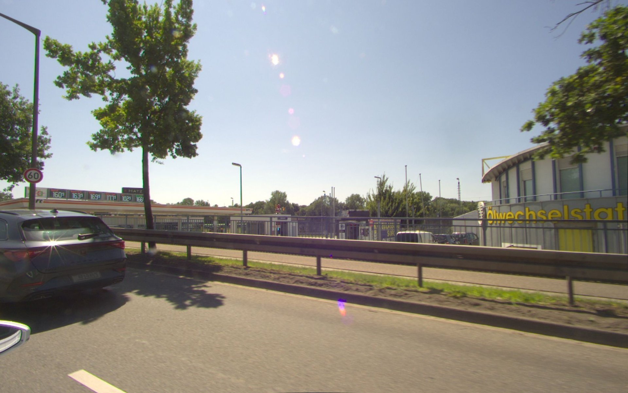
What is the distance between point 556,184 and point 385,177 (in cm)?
1437

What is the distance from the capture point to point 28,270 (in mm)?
4053

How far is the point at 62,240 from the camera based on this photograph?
14.4 ft

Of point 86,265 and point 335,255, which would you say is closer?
point 86,265

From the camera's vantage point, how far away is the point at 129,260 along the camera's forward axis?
16.7 feet

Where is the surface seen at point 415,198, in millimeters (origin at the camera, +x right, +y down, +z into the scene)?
(10540, -417, 33519)

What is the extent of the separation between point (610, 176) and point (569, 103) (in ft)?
44.0

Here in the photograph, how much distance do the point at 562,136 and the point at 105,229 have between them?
7.35 m

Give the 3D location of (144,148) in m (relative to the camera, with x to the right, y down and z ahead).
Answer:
(-5.14, -1.57, 9.69)

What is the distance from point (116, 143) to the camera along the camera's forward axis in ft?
34.7

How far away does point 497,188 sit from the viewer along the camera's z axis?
873 inches

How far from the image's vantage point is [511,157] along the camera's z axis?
72.6ft

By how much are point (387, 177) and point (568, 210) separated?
15.8 metres

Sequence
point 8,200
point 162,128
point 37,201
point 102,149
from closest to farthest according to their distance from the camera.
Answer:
point 162,128 → point 102,149 → point 37,201 → point 8,200

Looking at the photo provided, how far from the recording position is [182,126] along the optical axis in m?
9.97

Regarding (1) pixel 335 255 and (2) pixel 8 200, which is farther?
(2) pixel 8 200

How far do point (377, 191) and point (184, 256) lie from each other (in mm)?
22689

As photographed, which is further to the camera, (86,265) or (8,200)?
(8,200)

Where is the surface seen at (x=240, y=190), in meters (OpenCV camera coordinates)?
(-5.55, -0.90, 24.18)

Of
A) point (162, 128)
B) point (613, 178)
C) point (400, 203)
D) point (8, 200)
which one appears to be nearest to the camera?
point (162, 128)

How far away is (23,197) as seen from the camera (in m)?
31.3

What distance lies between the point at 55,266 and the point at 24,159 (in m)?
16.4

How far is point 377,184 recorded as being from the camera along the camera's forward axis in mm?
29667
